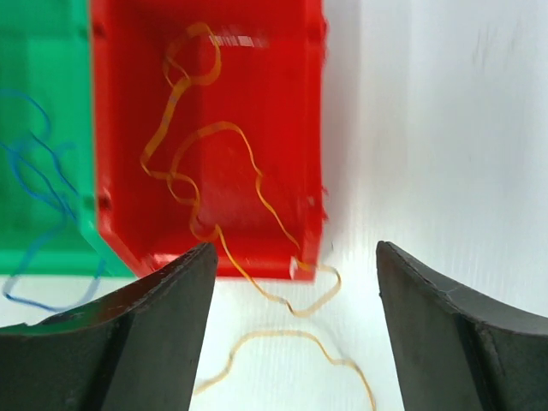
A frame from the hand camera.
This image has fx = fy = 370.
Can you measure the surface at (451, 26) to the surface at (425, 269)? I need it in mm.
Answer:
Looks like 222 mm.
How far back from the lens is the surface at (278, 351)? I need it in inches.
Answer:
11.2 in or so.
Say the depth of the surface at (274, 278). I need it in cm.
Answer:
Depth: 24.8 cm.
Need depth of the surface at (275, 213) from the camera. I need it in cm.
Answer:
Roughly 27.0 cm from the viewpoint.
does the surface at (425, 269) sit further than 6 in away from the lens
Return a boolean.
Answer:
False
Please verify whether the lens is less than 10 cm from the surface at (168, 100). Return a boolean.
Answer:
False
